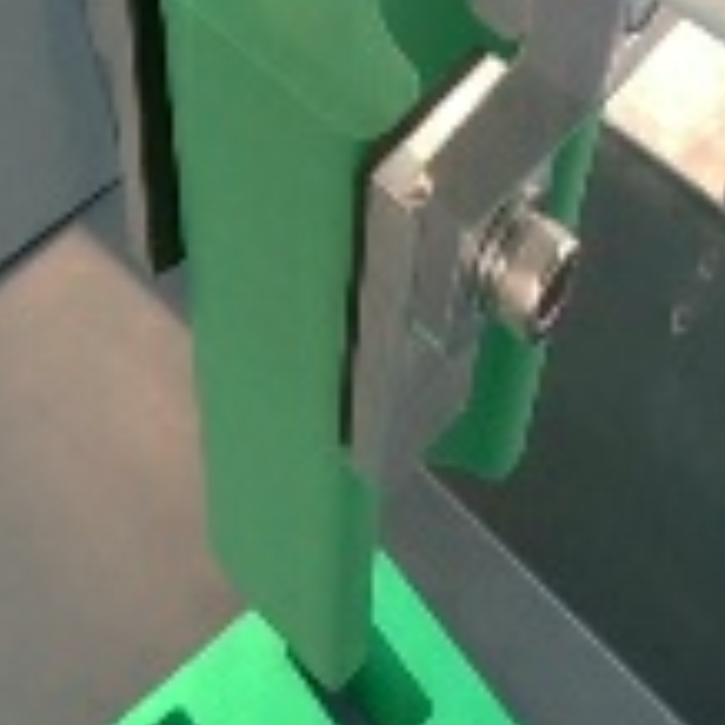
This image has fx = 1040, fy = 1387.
> Range to the point at (196, 448)? Report lengths in inches.
19.9 in
> So which is further, the point at (116, 295) or the point at (668, 595)?
The point at (116, 295)
> what depth is the point at (229, 289) at
Report lengths in inches.
5.8 in
> Check whether the distance from the camera to the point at (588, 429) is below 30 in.
Yes
> Find the distance between the point at (581, 342) and the camera. Report lengths in inches.
16.8 in
> How far off is the point at (588, 429) from the point at (116, 295)? Report lengths in inches.
10.0 in
> Is the point at (3, 342) more than 40 in from where the picture was taken?
No
